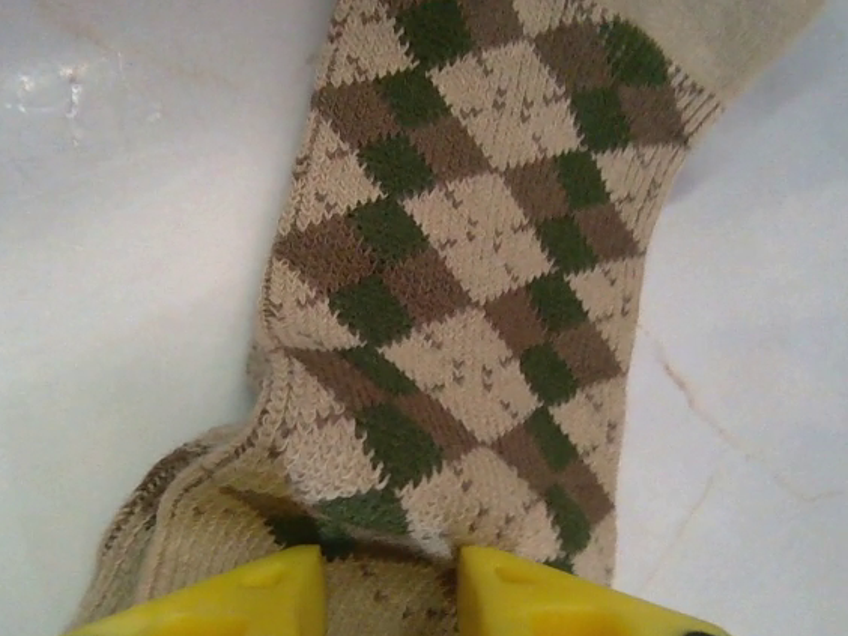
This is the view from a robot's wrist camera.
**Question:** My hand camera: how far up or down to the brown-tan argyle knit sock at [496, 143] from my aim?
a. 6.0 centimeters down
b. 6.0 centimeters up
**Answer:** b.

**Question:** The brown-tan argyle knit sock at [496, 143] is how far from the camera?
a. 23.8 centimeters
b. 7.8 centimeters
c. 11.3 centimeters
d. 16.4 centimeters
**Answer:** c.

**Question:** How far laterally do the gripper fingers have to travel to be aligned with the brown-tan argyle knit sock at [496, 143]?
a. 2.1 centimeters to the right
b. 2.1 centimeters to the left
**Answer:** a.

